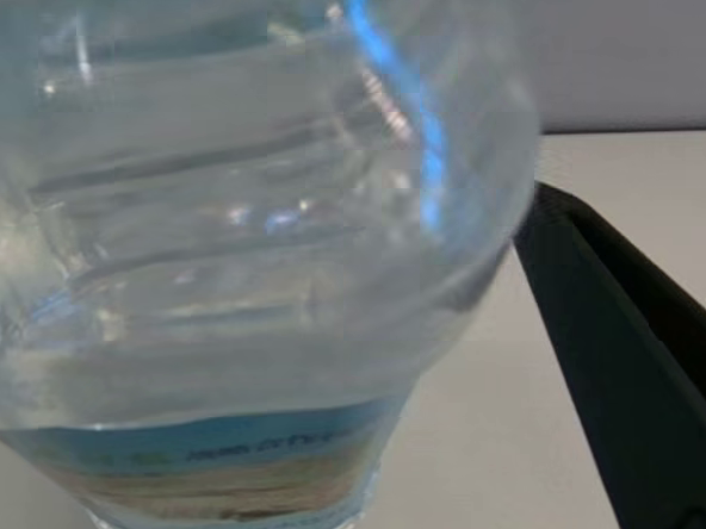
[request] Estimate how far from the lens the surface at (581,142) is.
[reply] 221 mm
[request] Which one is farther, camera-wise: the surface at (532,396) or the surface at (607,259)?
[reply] The surface at (532,396)
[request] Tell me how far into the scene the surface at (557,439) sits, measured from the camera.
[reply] 181 mm
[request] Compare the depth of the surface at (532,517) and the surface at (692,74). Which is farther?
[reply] The surface at (692,74)
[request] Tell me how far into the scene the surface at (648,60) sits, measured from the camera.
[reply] 199 mm
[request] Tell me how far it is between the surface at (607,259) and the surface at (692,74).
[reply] 117 mm
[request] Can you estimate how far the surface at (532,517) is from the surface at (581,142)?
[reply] 101 mm
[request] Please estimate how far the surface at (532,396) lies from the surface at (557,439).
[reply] 10 mm
